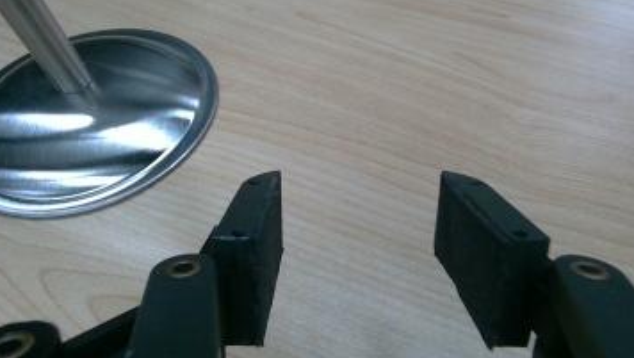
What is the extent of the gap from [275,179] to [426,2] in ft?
0.807

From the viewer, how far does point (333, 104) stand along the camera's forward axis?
22.8 centimetres

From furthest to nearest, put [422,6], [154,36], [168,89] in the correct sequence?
[422,6] → [154,36] → [168,89]

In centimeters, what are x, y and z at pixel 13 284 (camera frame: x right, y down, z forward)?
(-13.2, 4.6, 17.1)

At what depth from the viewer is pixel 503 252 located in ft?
0.229

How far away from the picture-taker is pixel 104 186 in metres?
0.196

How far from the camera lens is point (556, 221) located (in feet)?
0.594

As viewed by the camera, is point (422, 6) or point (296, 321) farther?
point (422, 6)

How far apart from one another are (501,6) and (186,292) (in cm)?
30.9

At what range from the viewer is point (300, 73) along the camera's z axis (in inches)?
9.59

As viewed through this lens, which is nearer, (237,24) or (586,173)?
(586,173)

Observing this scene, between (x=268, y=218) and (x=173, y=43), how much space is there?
21.7cm

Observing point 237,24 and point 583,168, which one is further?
point 237,24

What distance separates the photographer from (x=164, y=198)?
0.636 ft

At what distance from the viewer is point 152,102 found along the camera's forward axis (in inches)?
8.77

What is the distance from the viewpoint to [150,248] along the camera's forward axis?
17.9cm

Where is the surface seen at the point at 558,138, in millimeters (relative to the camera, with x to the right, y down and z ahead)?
(134, -23, 210)

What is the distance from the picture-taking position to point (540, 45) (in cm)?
25.5

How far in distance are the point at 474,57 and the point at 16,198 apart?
0.893ft

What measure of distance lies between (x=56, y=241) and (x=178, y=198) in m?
0.057

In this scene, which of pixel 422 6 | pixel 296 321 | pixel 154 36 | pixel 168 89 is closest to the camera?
pixel 296 321

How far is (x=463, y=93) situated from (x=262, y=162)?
0.128 metres

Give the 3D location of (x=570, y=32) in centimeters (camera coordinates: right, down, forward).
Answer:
(17.7, -10.2, 26.3)
